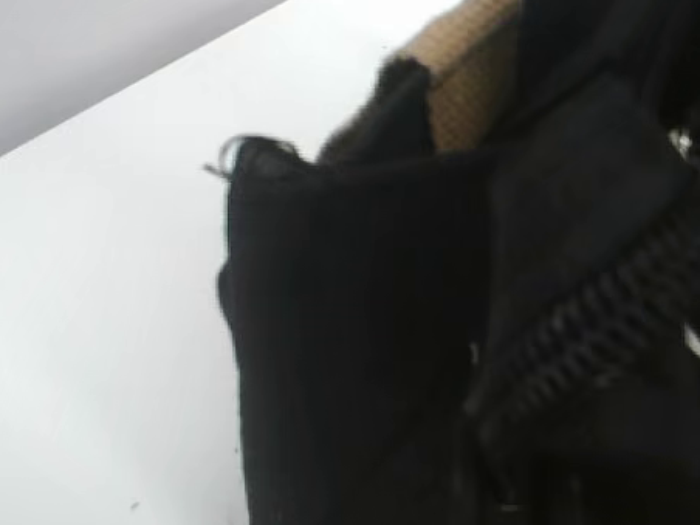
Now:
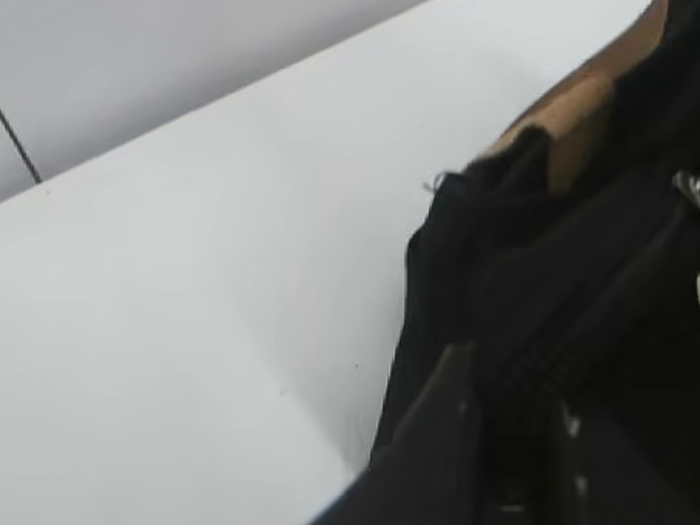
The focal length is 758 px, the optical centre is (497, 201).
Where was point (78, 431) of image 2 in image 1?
out of view
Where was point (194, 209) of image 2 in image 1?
out of view
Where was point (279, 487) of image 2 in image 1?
out of view
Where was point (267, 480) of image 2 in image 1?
out of view
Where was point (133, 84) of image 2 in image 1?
out of view
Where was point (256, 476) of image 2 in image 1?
out of view
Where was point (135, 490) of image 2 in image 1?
out of view
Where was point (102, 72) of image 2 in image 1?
out of view
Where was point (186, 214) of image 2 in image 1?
out of view
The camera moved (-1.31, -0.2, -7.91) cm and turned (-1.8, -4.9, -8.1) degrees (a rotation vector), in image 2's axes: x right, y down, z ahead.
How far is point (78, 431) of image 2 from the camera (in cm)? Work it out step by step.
Match in image 1: out of view, so can't triangulate
Estimated depth ≈ 27.4 cm
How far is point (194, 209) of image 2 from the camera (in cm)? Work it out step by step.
Match in image 1: out of view, so can't triangulate
Estimated depth ≈ 33.9 cm
